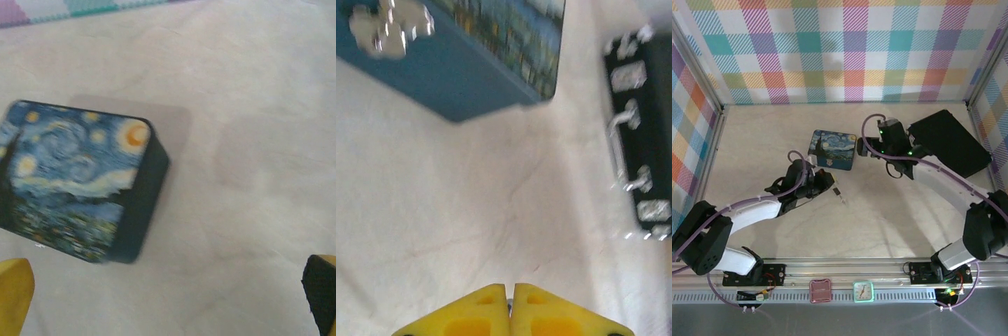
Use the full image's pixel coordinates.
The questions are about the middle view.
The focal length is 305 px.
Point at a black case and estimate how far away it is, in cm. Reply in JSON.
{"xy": [651, 131], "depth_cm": 41.0}
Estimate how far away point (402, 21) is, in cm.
11.6
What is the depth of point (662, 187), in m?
0.427
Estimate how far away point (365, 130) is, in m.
0.163
